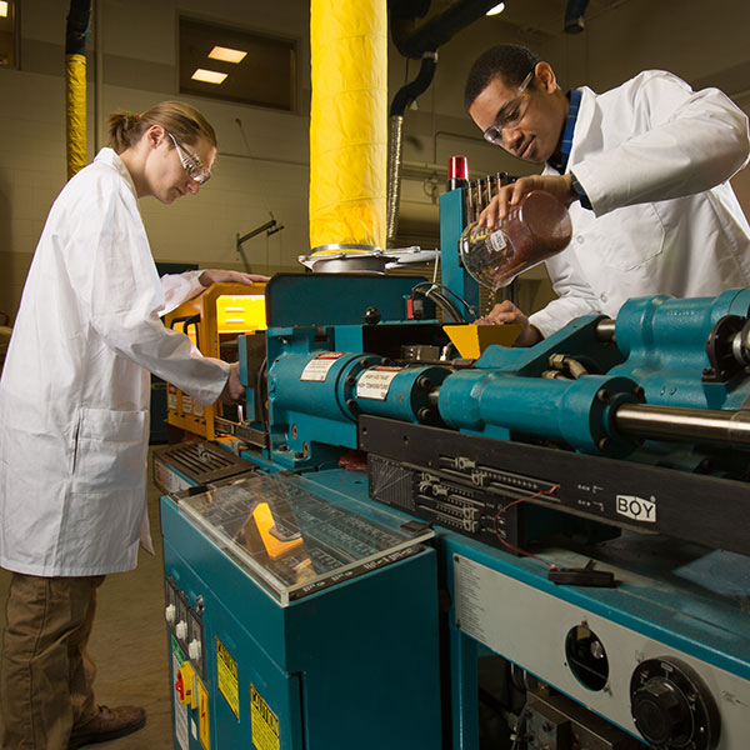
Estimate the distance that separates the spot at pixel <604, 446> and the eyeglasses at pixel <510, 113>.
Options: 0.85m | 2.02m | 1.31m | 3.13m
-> 0.85m
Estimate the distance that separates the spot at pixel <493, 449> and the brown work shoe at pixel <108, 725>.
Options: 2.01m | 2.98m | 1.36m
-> 1.36m
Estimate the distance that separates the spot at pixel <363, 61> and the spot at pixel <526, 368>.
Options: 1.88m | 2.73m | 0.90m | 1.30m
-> 1.30m
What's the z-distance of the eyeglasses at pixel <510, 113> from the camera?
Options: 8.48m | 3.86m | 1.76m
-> 1.76m
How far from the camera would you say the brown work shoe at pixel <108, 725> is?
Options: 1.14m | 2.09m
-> 2.09m
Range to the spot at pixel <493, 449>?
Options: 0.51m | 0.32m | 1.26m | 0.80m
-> 1.26m
